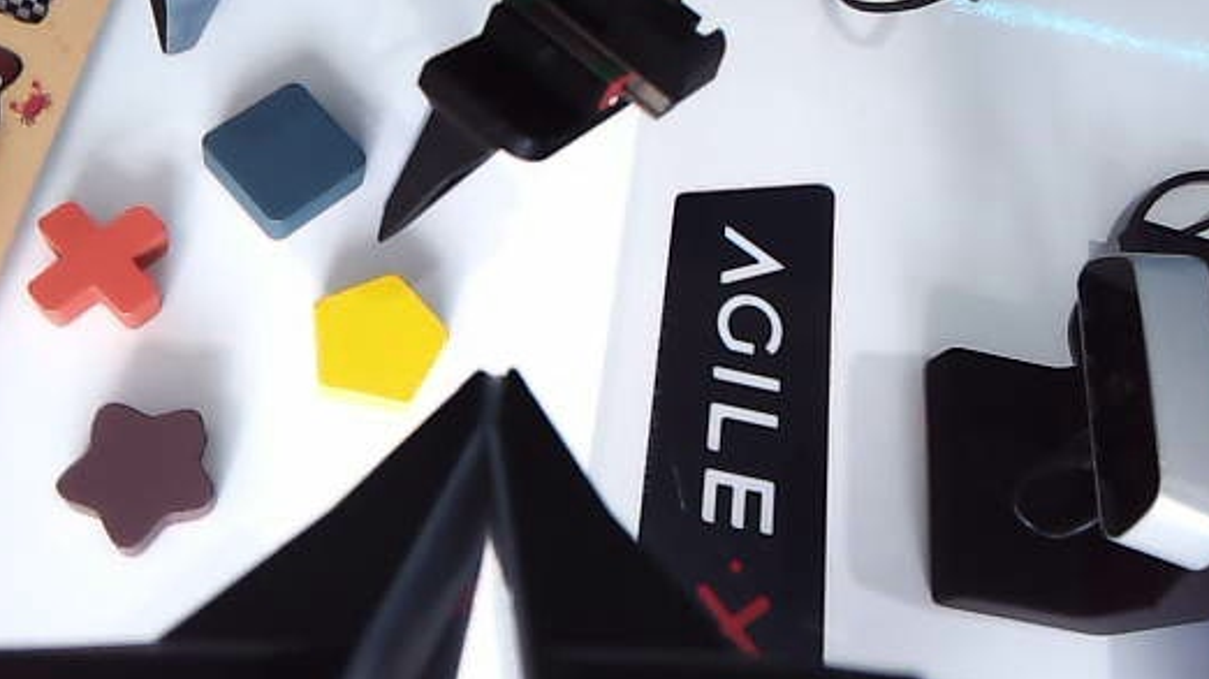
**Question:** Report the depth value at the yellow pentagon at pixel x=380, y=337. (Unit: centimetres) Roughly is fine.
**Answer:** 36 centimetres

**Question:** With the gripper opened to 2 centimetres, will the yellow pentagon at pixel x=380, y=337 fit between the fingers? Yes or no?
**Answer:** no

